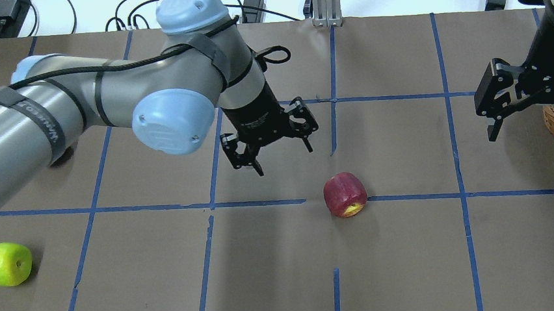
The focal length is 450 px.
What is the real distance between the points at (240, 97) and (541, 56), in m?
0.360
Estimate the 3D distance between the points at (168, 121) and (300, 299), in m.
0.443
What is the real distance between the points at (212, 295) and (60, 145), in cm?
43.6
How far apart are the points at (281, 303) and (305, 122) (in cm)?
32.1
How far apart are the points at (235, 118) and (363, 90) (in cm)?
43.4
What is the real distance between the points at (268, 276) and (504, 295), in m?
0.420
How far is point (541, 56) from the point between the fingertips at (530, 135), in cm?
13.6
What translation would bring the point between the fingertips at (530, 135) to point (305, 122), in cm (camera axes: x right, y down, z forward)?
-27.7, -4.7, 16.8
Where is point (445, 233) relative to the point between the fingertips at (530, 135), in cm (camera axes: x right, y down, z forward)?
-2.4, 13.5, 29.8
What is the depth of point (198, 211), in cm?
89.6
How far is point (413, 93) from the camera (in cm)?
97.8
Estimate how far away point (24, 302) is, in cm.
83.2
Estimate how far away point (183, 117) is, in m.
0.461
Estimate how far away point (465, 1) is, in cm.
118.4
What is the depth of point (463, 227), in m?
0.843
